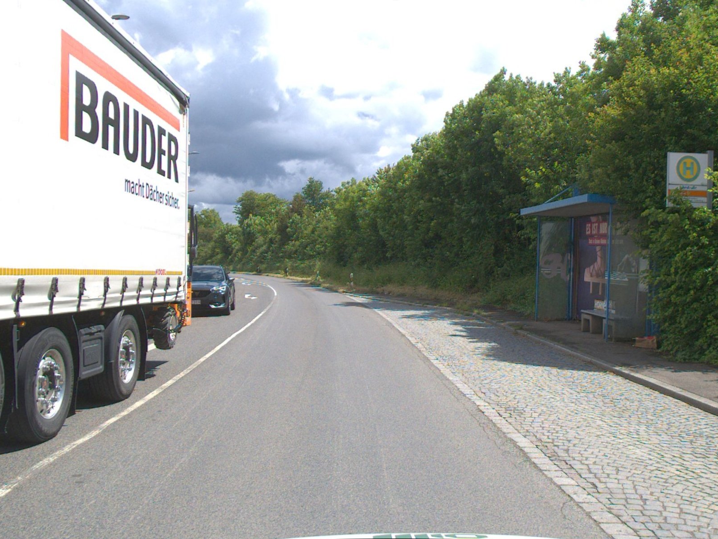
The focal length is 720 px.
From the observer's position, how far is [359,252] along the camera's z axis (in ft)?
180

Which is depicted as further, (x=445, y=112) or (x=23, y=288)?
(x=445, y=112)

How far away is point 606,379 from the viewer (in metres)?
10.3

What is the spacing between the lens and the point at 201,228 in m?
12.4

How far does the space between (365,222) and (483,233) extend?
2064cm

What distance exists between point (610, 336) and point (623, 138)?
12.8 feet

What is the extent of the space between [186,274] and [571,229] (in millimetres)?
11904

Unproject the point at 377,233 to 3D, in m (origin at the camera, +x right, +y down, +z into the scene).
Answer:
(1.24, -2.29, 48.16)

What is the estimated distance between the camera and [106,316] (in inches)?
328

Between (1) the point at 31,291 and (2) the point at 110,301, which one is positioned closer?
(1) the point at 31,291

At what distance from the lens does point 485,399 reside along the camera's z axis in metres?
8.44

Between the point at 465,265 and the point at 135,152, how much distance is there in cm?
2424

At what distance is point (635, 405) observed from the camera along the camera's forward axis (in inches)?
327

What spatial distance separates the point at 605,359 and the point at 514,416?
5023 millimetres

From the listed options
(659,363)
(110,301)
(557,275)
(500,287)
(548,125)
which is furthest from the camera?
(500,287)

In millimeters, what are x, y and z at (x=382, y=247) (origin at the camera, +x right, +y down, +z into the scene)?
(1589, -1385, 48644)

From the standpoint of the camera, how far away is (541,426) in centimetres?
704

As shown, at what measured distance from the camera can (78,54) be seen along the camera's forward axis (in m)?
6.85

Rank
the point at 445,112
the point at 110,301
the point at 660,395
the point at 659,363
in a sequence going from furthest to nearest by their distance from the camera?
1. the point at 445,112
2. the point at 659,363
3. the point at 660,395
4. the point at 110,301

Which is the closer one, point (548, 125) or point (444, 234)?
point (548, 125)

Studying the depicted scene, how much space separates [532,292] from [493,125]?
7063 millimetres

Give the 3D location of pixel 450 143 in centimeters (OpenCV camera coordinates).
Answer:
(383, -500, 3010)

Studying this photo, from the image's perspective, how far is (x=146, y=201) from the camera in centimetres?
884
